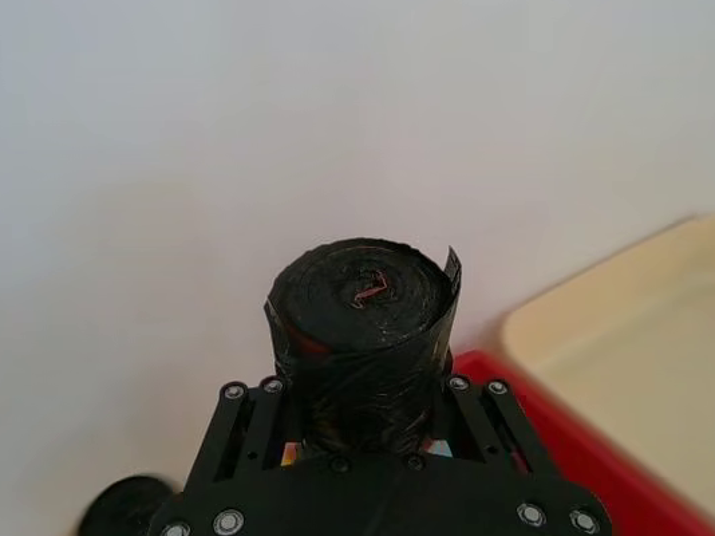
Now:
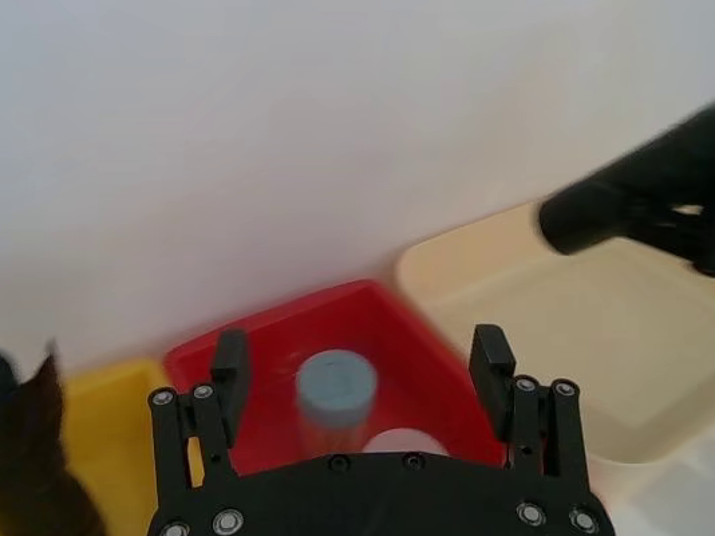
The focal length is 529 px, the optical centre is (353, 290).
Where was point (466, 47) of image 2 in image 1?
[634, 66]
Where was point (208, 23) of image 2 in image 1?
[400, 80]
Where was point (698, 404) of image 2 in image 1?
out of view
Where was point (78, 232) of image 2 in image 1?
hidden
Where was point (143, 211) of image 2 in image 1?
hidden
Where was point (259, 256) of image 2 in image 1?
hidden
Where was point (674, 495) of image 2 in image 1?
out of view
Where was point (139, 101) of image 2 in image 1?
[341, 161]
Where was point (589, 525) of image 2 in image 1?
on the gripper
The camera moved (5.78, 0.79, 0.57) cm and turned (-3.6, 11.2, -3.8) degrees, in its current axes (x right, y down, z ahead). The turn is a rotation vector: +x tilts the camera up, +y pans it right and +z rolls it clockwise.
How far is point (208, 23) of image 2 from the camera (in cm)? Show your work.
In image 1: (400, 80)
Lens distortion: small
Corrected for the turn = (400, 80) rotated by (3.6, -11.2, 3.8) degrees = (312, 41)
Parallax in x = 312 - 208 = 104 px
Pixels from centre = 312 - 353 = -41 px
Depth = (focal length * move right - pixels from centre * move ahead) / parallax = (529 * 5.78 - (-41) * 0.57) / 104 = (3057.62 - (-23.37)) / 104 = 3080.99 / 104 = 29.6 cm
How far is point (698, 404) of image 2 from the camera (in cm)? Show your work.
In image 1: out of view, so can't triangulate
Depth by eye ~ 48.2 cm
